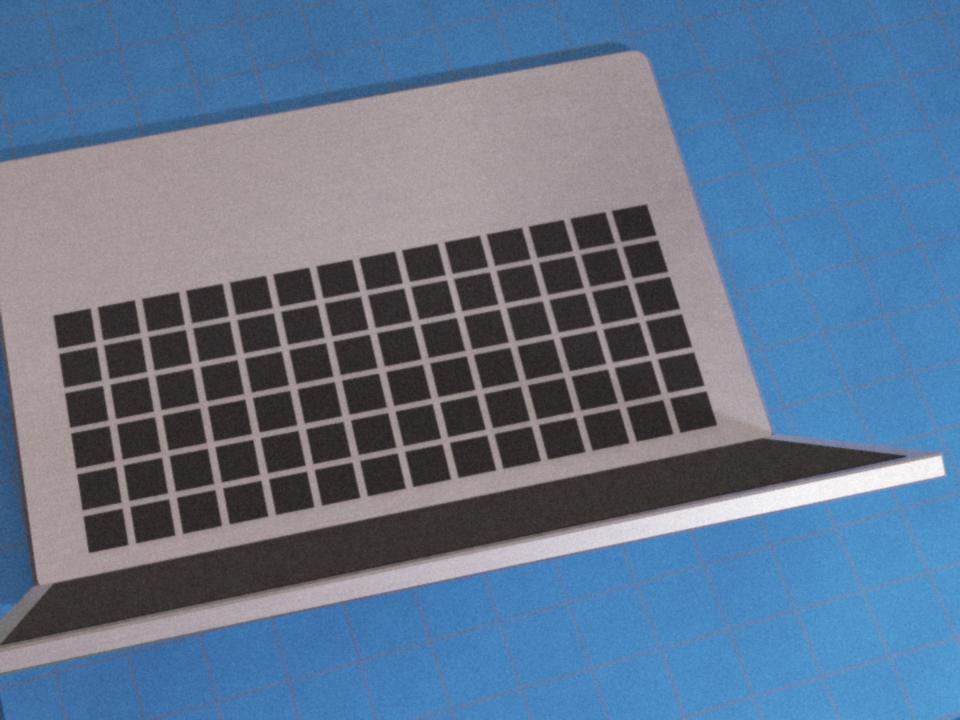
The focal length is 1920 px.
Measured in 3D, the distance from pixel (26, 428) to the laptop at (375, 357) is 148 mm.
Measured from the camera, pixel (511, 99) sits behind pixel (506, 497) by 130 mm.
The distance between the lens and the laptop at (375, 357) is 815 mm.
From the look of it, pixel (293, 183) is 855 mm from the camera.
